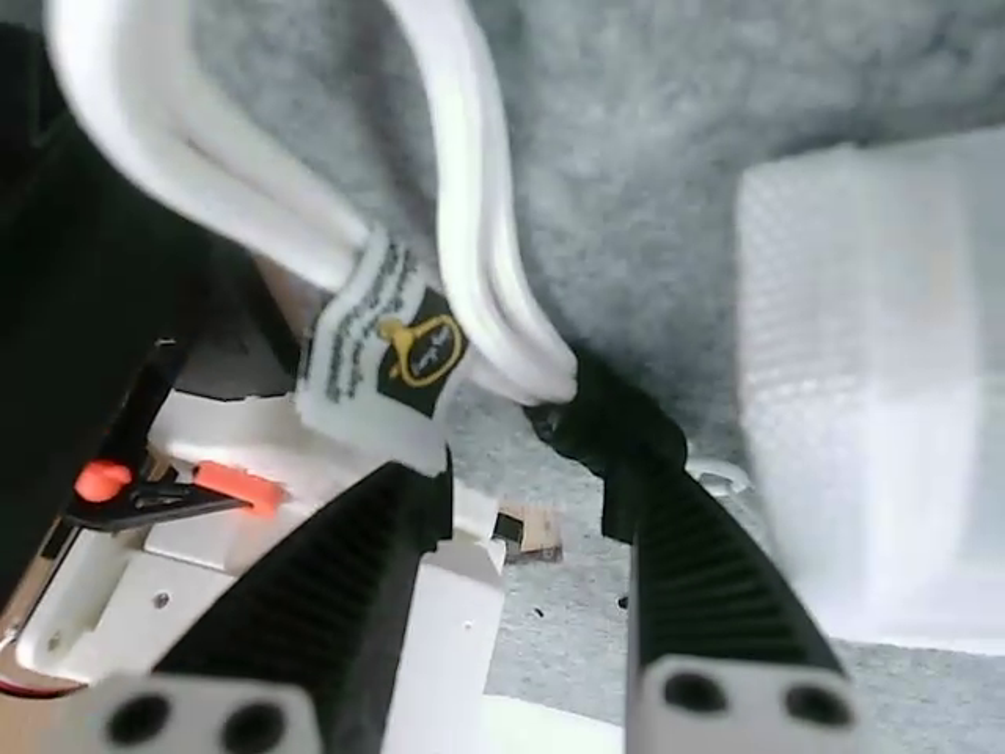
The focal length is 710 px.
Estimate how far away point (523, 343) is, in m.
0.104
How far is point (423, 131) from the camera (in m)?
0.083
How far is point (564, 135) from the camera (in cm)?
7.8
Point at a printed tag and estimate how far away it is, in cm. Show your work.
Pixel: (385, 365)
Opposite edges: (359, 447), (428, 271)
Apparent size = √((428 - 359)² + (447 - 271)²) = 189 px
Actual size ≈ 2.5 cm
Distance from the camera = focal length · actual size / apparent size = 710 · 2.5 / 189 = 9.4 cm
